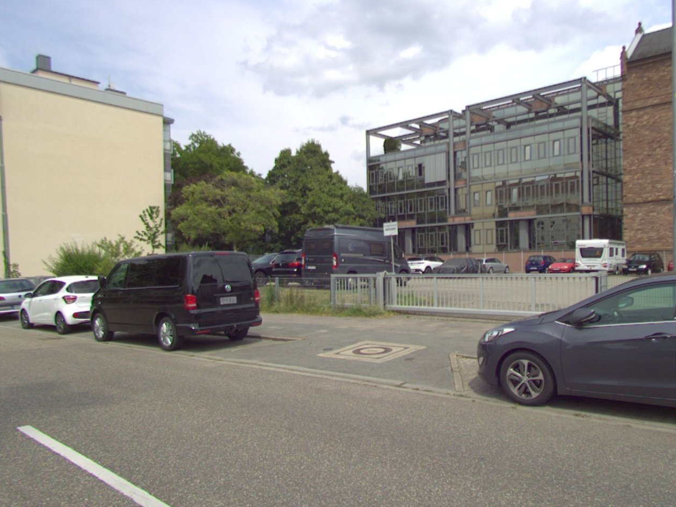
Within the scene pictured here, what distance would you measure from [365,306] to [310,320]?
1961mm

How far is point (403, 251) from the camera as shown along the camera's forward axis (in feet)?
78.1

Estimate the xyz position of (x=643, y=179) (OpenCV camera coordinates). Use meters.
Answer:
(25.22, -5.98, 42.59)

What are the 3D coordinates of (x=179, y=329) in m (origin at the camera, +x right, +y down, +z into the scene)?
(-3.10, 1.45, 10.60)

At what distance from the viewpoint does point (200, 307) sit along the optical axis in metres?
10.6

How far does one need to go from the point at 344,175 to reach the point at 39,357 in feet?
175

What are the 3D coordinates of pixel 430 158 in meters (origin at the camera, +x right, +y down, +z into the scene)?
(10.08, -10.00, 57.26)

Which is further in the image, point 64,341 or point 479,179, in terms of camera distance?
point 479,179

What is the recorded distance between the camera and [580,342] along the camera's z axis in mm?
5477

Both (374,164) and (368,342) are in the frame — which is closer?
(368,342)

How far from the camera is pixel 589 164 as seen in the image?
46.2 m

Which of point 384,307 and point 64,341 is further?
point 384,307

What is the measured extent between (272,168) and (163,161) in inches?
556

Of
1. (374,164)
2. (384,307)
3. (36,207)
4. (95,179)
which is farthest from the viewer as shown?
(374,164)

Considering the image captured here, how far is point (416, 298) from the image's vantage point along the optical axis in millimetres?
14724

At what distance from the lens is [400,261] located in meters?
23.9

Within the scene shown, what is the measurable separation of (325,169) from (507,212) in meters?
22.0

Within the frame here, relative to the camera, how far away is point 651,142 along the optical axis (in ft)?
139

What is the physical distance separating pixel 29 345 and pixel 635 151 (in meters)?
45.6

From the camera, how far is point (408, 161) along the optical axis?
196ft

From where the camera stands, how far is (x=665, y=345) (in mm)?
4930

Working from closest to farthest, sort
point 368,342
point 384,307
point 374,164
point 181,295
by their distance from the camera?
point 368,342, point 181,295, point 384,307, point 374,164

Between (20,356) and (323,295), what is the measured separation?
980 centimetres
